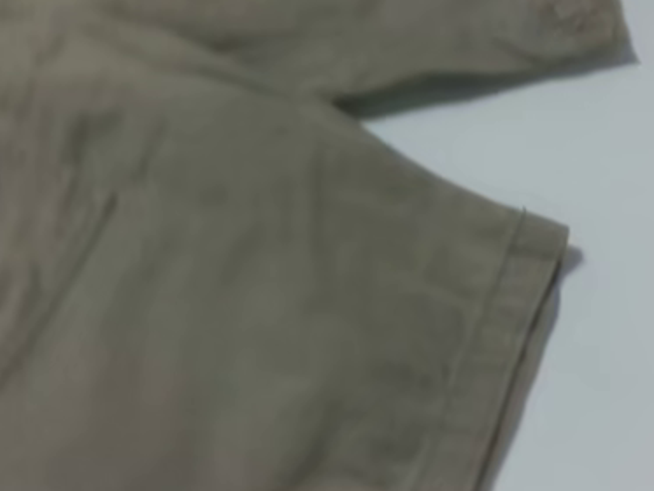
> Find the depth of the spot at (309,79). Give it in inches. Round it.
Around 19 inches.
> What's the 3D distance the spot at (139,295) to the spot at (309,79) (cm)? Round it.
Around 13 centimetres.
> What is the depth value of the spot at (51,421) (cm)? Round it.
Around 42 centimetres.
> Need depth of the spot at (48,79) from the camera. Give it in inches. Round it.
Around 19 inches.
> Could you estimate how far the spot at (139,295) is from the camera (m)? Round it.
Around 0.44 metres.
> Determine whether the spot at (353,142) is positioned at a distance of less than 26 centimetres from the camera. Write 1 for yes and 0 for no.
0
